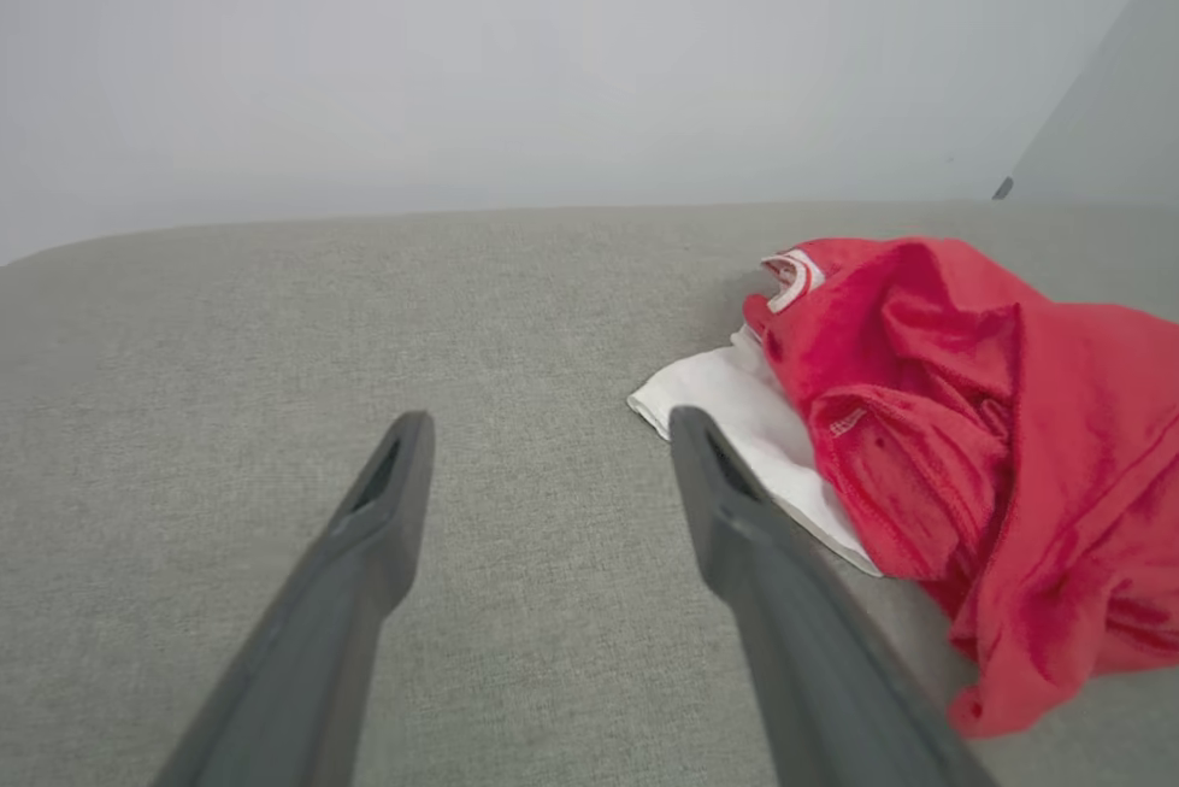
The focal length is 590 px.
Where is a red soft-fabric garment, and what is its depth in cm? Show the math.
Position in the image: (1026, 429)
Edges: (928, 239), (1142, 668)
Span in pixels = √((1142 - 928)² + (668 - 239)²) = 479 px
Real span ≈ 19.1 cm
Depth = focal length · real span / span in pixels = 590 · 19.1 / 479 = 23.5 cm
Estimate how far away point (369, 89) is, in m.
0.472
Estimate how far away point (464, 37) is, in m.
0.462
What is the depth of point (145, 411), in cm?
28.5
